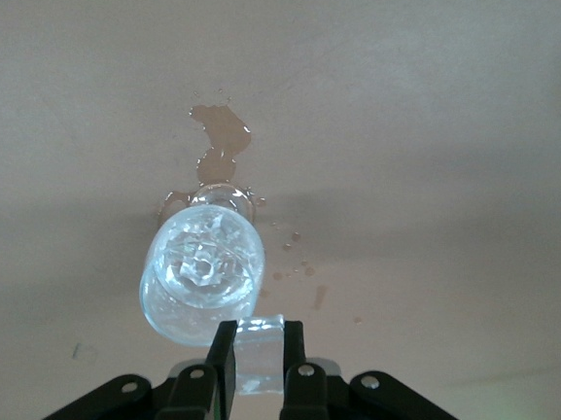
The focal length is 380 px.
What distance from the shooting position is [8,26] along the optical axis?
1.134 ft

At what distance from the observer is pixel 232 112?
1.239ft

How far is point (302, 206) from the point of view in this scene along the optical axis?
0.404m

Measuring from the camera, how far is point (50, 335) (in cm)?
41.1

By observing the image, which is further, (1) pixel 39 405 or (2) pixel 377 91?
(1) pixel 39 405

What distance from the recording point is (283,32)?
0.365 meters

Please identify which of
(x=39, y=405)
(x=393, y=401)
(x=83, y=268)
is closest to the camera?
(x=393, y=401)

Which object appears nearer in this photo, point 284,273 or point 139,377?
point 139,377

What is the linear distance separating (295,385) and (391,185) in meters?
0.327

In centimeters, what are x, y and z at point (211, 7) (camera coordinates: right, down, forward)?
(-6.6, -19.4, 35.6)

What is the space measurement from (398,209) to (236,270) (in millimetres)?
228

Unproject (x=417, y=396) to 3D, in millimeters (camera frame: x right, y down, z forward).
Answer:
(38, 51, 103)

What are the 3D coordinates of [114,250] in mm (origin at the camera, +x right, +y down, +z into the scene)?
(-175, 42, 397)

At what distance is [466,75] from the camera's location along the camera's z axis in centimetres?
38.8

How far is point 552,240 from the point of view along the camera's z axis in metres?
0.435

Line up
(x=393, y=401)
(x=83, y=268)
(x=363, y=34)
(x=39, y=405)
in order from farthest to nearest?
(x=39, y=405)
(x=83, y=268)
(x=363, y=34)
(x=393, y=401)

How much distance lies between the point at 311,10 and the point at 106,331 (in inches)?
15.74

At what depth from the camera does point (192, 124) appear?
14.84 inches

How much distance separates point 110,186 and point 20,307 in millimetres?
166

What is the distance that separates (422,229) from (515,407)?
0.283 m

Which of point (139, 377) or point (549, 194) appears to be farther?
point (549, 194)

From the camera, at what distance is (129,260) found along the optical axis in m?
0.400

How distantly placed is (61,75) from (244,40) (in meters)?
0.178
